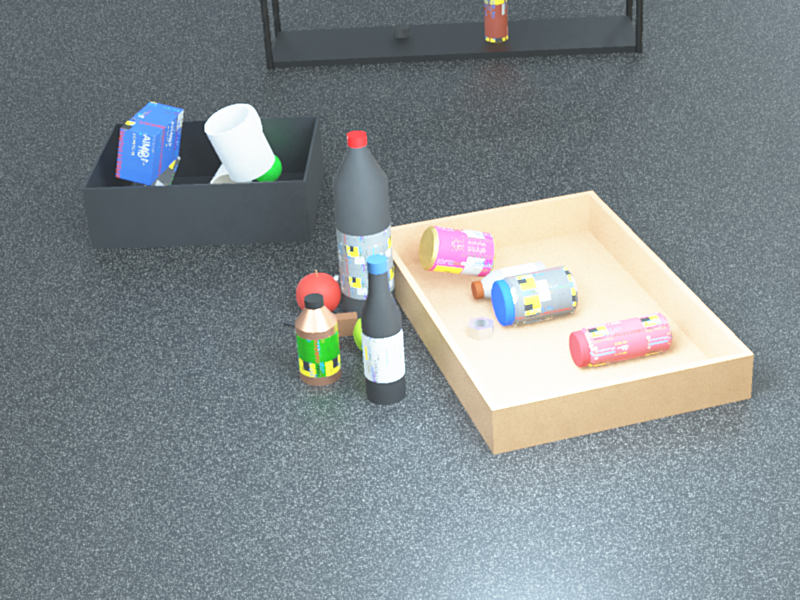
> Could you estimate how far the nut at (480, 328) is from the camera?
In this image, the depth of the nut at (480, 328) is roughly 2.48 meters.
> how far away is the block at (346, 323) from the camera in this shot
The range from the camera to the block at (346, 323) is 2.52 meters.
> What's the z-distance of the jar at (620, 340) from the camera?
Relative to the camera, the jar at (620, 340) sits at a depth of 2.37 meters.
